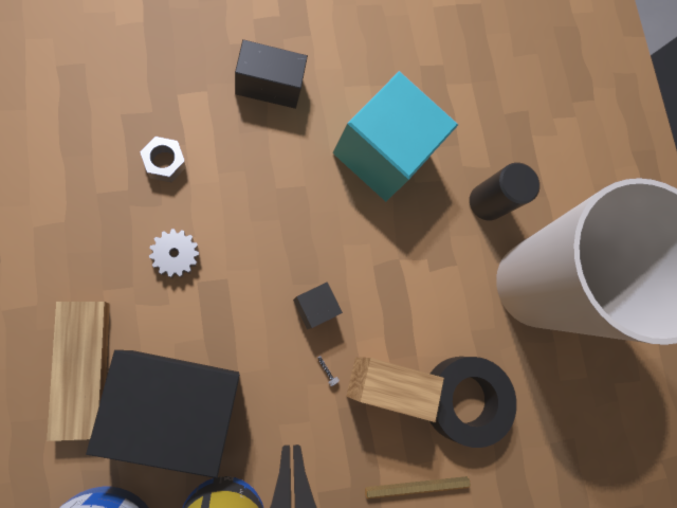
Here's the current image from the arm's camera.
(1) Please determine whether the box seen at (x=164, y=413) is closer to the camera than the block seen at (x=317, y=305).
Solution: Yes.
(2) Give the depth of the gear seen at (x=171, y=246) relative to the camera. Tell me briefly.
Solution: About 0.332m.
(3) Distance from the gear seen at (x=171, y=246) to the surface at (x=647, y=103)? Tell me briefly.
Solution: approx 0.399m
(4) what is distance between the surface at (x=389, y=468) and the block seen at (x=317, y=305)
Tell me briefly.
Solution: Best guess: 0.120m.
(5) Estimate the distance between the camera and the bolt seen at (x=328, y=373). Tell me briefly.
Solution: 0.343m.
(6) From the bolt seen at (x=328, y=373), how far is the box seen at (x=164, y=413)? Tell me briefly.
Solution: 0.112m or so.
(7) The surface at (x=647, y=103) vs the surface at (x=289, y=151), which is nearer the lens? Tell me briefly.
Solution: The surface at (x=289, y=151).
